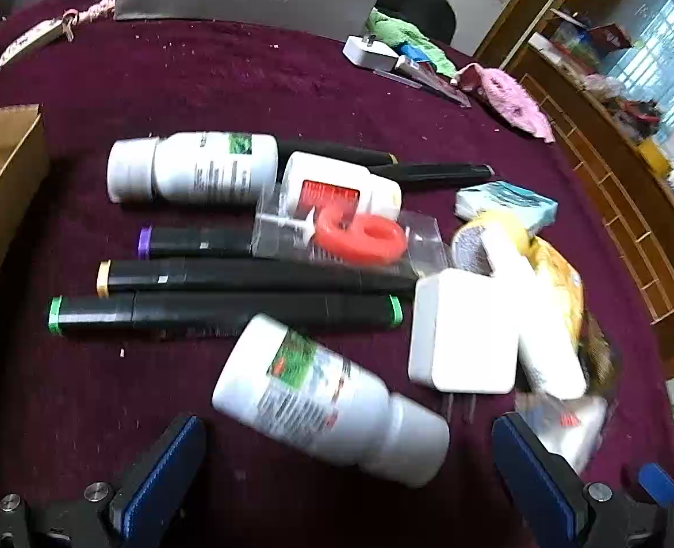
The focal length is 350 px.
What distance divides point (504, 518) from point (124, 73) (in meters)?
0.385

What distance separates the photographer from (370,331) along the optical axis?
155 millimetres

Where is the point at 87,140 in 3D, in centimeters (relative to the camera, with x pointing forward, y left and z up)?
(16.6, 15.2, 8.6)

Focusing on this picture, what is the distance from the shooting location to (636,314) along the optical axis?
28.3 cm

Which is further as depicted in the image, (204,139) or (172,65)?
(172,65)

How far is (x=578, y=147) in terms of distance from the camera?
84.8 cm

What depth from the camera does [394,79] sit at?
1.108ft

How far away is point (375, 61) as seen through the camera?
324 mm

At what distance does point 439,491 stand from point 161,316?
13.4 centimetres

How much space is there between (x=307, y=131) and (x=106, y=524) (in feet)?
0.778

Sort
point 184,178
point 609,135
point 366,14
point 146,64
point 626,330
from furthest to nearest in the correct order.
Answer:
point 609,135 > point 366,14 > point 626,330 > point 146,64 > point 184,178

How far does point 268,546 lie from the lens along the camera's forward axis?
0.314 feet

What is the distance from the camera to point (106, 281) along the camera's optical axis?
11.5 centimetres

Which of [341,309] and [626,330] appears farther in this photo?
[626,330]

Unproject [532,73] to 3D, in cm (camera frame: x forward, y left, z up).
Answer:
(102.0, -71.5, 77.5)

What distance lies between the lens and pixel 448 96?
1.178ft

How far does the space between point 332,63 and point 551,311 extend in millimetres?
302

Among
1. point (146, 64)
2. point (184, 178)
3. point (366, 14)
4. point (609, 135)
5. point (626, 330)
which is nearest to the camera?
point (184, 178)

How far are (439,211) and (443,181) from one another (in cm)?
2.4

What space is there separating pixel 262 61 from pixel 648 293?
96.6cm

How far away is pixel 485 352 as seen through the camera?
13.6cm

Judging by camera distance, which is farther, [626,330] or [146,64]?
[626,330]

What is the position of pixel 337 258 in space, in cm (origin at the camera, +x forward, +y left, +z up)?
(14.8, 0.0, 0.6)
